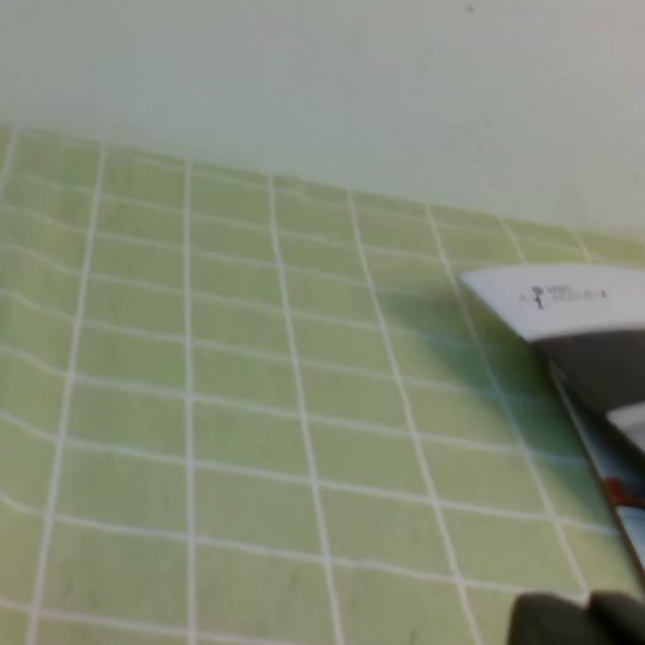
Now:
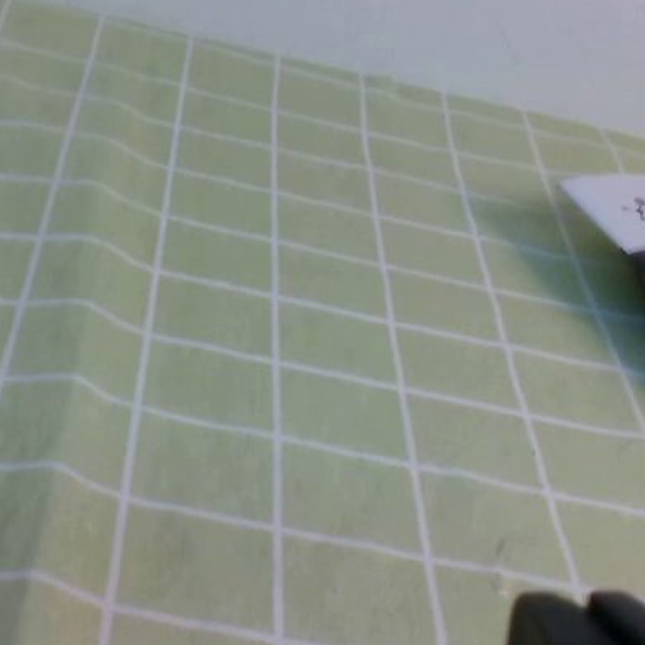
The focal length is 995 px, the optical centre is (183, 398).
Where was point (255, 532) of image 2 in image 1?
[169, 638]
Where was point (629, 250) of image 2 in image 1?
[528, 339]
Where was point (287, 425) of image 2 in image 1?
[201, 525]
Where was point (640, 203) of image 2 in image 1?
[538, 292]
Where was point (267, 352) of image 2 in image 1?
[181, 453]
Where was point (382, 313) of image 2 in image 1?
[294, 407]
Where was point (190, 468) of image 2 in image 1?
[102, 576]
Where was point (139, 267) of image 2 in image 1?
[52, 373]
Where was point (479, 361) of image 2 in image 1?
[390, 450]
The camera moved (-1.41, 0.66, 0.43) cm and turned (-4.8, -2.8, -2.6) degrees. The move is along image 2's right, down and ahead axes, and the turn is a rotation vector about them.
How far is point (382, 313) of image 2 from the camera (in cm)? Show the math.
Same point in image 1: (294, 407)
Lens distortion: small
With the camera's turn undone = (294, 407) rotated by (4.8, 2.8, 2.6) degrees = (345, 329)
Shift in x = 345 - 382 = -37 px
Pixels from centre = 345 - 183 = 162 px
Depth = (focal length * move right - pixels from centre * move ahead) / shift = (995 * (-1.41) - 162 * 0.43) / (-37) = (-1402.95 - 69.66) / (-37) = -1472.61 / (-37) = 39.8 cm
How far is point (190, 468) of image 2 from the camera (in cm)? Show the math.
Same point in image 1: (102, 576)
Lens distortion: small
With the camera's turn undone = (102, 576) rotated by (4.8, 2.8, 2.6) degrees = (145, 488)
Shift in x = 145 - 190 = -45 px
Pixels from centre = 145 - 183 = -38 px
Depth = (focal length * move right - pixels from centre * move ahead) / shift = (995 * (-1.41) - (-38) * 0.43) / (-45) = (-1402.95 - (-16.34)) / (-45) = -1386.61 / (-45) = 30.8 cm
